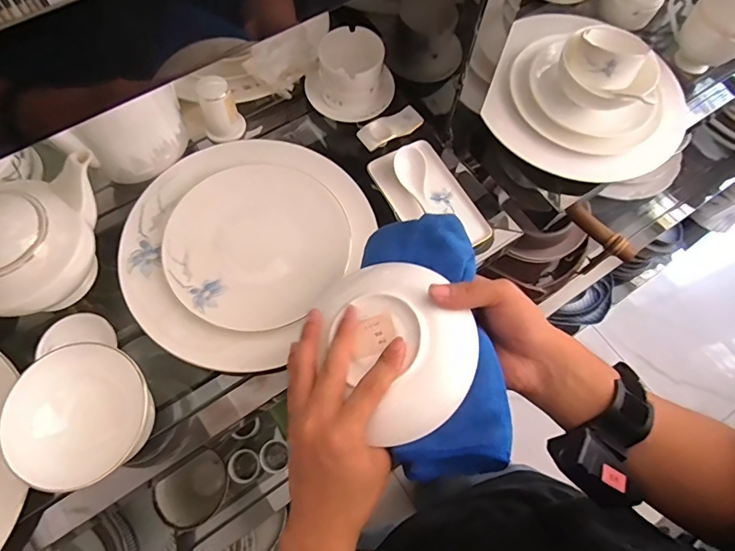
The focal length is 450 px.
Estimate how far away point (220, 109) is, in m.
0.519
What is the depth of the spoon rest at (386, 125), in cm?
56.1
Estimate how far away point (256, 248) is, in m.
0.474
